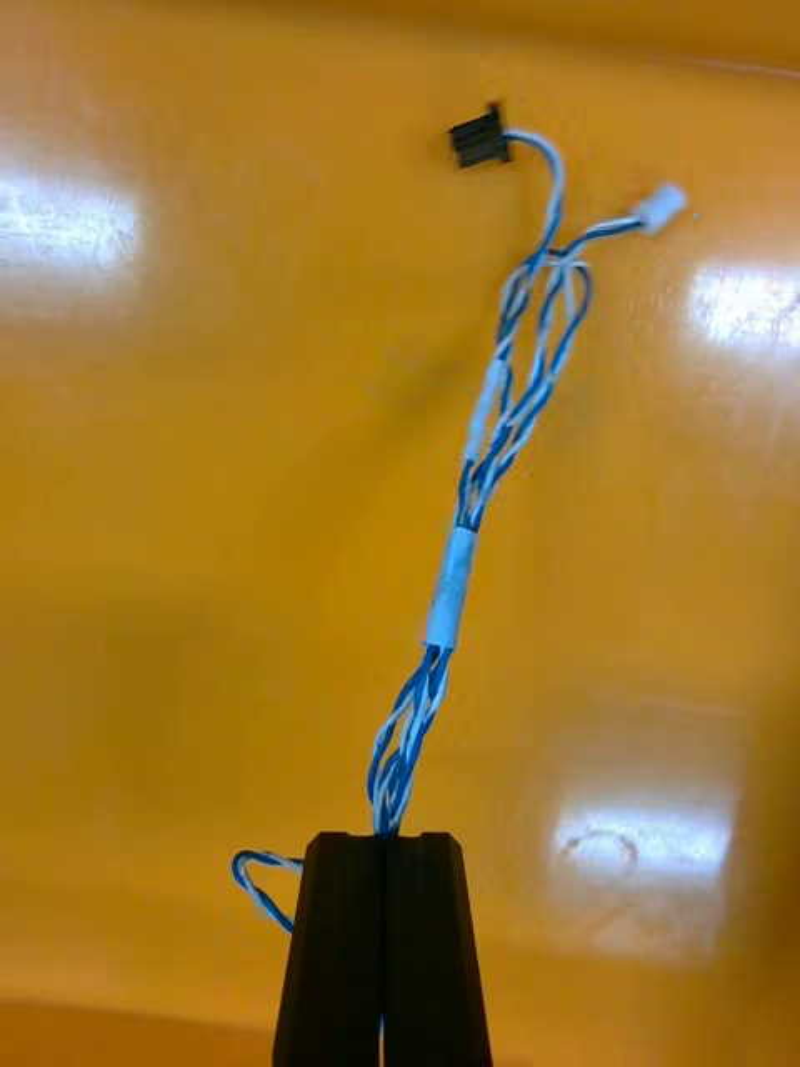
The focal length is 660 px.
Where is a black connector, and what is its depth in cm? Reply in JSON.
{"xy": [484, 139], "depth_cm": 12.8}
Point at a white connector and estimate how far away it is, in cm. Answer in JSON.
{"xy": [662, 205], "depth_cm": 13.1}
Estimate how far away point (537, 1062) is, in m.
0.20
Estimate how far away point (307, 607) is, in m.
0.16
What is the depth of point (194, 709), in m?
0.17
